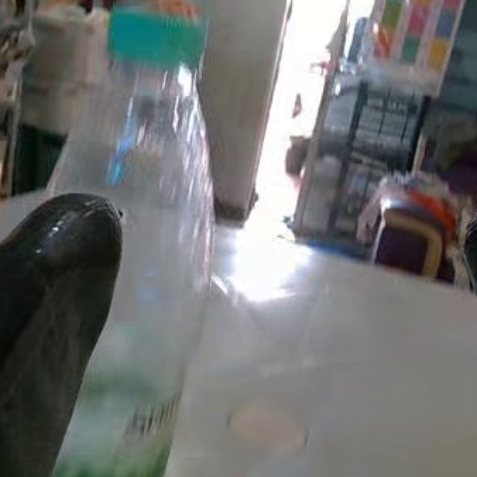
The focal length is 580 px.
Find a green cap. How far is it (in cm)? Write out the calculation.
Pixel: (144, 35)
Opposite edges: (110, 28), (204, 48)
Apparent size = sqrt((204 - 110)**2 + (48 - 28)**2) = 96 px
Actual size ~ 3.1 cm
Distance = focal length * actual size / apparent size = 580 * 3.1 / 96 = 18.7 cm
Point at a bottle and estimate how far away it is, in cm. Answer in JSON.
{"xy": [134, 151], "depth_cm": 18.3}
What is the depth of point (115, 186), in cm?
18.1
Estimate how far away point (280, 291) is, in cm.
54.4
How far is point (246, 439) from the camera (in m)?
0.324
